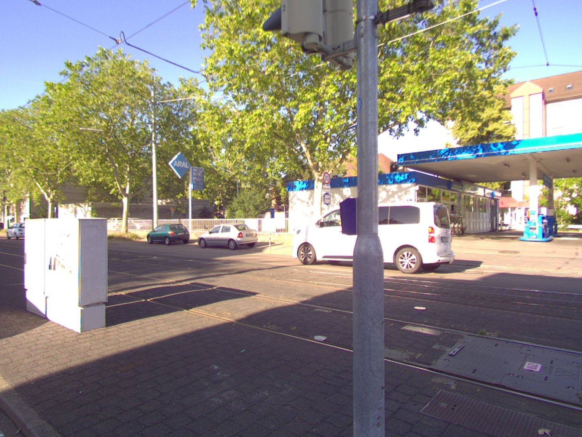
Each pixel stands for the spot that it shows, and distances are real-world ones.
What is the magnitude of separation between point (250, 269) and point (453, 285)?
5118 millimetres

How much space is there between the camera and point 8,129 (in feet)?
122

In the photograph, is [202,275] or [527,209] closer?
[202,275]

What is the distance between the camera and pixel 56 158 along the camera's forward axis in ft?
123

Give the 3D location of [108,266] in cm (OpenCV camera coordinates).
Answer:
(-238, 61, 482)

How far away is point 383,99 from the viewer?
6.30 feet

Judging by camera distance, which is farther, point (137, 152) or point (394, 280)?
point (137, 152)

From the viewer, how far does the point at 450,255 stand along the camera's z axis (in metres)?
9.59

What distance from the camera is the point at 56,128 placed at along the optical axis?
2652 cm

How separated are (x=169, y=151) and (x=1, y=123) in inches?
943

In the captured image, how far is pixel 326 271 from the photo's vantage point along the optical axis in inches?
404

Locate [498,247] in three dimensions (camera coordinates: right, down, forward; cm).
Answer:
(949, 130, 1811)

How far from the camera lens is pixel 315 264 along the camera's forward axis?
12.7m

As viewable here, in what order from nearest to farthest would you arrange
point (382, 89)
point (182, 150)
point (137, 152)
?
point (382, 89) < point (137, 152) < point (182, 150)

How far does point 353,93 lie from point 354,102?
1.6 inches

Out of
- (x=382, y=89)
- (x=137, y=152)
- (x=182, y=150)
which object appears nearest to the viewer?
(x=382, y=89)

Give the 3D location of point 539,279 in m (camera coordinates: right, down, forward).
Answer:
(5.74, 1.37, 9.23)

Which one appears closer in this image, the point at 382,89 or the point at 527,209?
the point at 382,89

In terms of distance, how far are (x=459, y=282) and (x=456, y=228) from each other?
154 cm

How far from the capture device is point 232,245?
69.3ft

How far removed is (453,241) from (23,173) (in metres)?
45.9

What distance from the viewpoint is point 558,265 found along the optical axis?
13.1 m

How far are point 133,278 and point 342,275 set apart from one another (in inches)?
204
